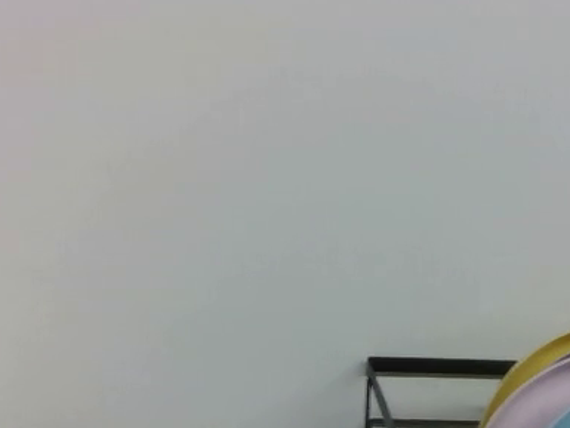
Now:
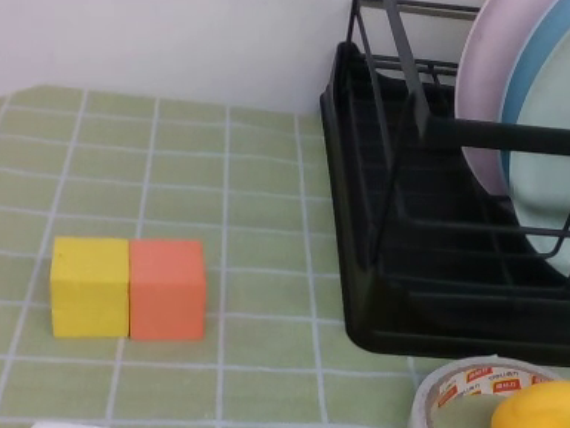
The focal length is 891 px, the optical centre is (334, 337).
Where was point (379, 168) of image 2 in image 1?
out of view
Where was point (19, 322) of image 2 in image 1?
out of view
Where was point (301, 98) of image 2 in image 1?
out of view
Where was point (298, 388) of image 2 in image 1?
out of view
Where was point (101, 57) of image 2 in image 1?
out of view
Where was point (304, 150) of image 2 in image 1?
out of view
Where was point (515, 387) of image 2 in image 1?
out of view
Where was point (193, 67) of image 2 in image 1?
out of view
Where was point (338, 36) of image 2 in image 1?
out of view
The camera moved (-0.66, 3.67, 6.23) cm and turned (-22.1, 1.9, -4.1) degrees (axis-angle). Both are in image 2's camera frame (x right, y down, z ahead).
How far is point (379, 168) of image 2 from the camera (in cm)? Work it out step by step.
In image 1: out of view, so can't triangulate
Depth by eye ≈ 59.3 cm
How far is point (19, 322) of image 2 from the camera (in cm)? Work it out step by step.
In image 1: out of view, so can't triangulate
Depth by eye ≈ 45.6 cm
